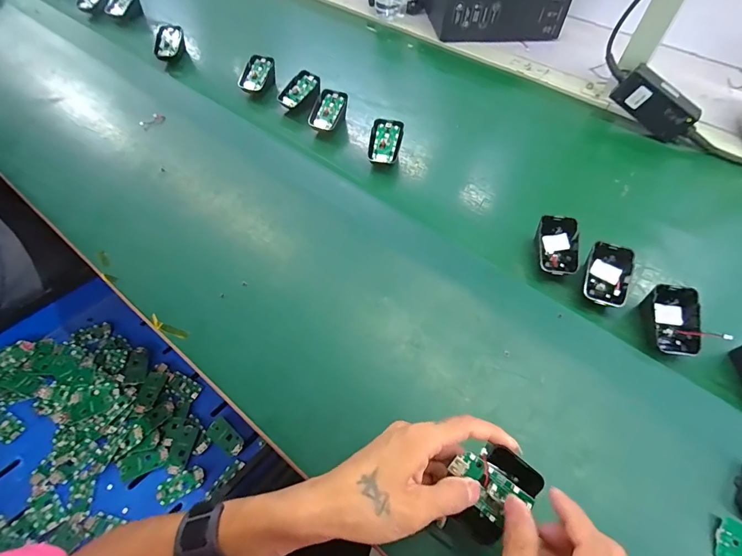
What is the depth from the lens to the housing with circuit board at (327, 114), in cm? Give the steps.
Edges: (337, 91), (320, 133)
True span across the line of sight ~ 6.9 cm
Span in pixels = sqrt((337 - 320)**2 + (133 - 91)**2) = 45 px
Focal length ~ 380 px
Depth = focal length * true span / span in pixels = 380 * 6.9 / 45 = 58.3 cm
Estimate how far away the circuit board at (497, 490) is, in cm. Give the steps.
Edges: (454, 458), (502, 521)
True span across the line of sight ~ 5.9 cm
Span in pixels = sqrt((502 - 454)**2 + (521 - 458)**2) = 79 px
Depth = focal length * true span / span in pixels = 380 * 5.9 / 79 = 28.4 cm
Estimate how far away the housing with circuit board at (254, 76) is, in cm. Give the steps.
Edges: (256, 54), (256, 93)
True span across the line of sight ~ 6.5 cm
Span in pixels = 93 - 54 = 39 px
Depth = focal length * true span / span in pixels = 380 * 6.5 / 39 = 63.3 cm
